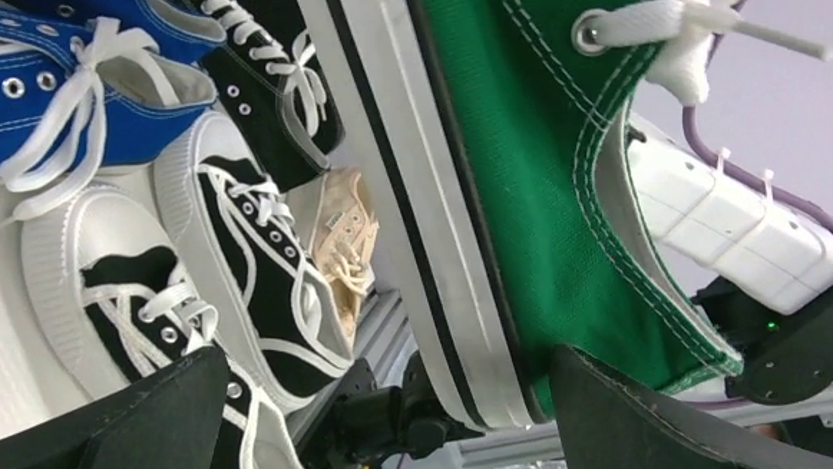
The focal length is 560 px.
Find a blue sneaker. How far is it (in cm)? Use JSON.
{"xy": [22, 93], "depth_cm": 26.3}
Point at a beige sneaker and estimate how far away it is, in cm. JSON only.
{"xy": [331, 207], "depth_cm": 55.9}
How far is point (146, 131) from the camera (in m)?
0.336
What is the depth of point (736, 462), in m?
0.072
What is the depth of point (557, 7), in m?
0.117
